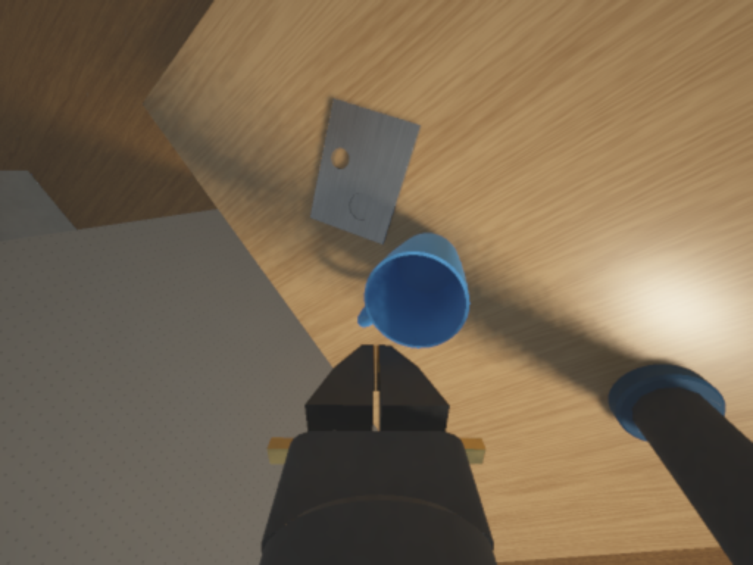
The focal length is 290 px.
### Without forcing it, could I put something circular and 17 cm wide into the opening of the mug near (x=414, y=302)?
No

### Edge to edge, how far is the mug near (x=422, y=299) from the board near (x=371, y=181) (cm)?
2

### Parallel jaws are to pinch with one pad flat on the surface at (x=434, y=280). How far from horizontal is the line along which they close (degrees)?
90

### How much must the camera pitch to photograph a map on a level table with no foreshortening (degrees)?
25

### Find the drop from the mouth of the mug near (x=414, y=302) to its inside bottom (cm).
10

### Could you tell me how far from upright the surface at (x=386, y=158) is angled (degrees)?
90

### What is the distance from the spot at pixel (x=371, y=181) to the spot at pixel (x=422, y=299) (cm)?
14

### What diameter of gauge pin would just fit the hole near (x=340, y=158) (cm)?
2

